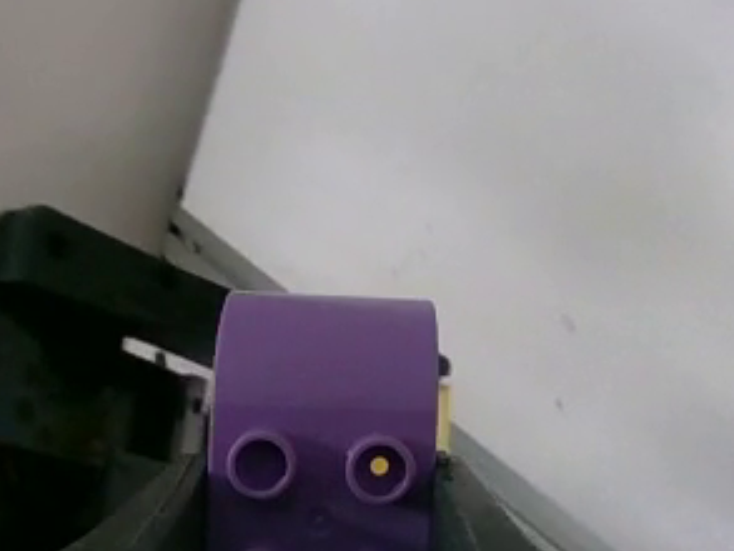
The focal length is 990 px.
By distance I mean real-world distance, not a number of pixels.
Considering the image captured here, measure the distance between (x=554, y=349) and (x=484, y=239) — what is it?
0.08m

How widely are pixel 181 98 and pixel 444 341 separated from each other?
1.251 ft

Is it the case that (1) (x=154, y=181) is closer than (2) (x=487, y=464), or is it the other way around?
(2) (x=487, y=464)

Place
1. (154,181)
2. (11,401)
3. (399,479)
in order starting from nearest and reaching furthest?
(399,479), (11,401), (154,181)

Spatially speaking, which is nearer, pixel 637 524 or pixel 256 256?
pixel 637 524

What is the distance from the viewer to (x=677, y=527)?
1.446ft

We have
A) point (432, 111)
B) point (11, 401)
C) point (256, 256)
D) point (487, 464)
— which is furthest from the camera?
point (256, 256)

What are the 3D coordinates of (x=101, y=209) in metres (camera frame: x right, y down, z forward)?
(-0.223, -0.055, 0.828)

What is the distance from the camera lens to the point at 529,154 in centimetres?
53.0

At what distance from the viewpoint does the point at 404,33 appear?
615mm

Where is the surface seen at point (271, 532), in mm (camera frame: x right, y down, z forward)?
(-13, 35, 132)

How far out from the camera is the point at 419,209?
1.932ft

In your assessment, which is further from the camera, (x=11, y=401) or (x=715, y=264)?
(x=715, y=264)

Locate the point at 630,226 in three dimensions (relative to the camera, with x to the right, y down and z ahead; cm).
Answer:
(12.6, -2.3, 47.8)

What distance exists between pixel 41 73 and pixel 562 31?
424 mm

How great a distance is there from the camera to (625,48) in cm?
49.2

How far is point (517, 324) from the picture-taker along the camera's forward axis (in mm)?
523

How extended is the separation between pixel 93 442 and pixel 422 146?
1.184 feet

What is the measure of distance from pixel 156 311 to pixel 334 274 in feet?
1.25

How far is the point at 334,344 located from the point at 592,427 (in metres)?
0.37

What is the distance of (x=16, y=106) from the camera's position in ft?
2.49

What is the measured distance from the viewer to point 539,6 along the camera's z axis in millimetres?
536

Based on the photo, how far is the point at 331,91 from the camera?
2.173 ft
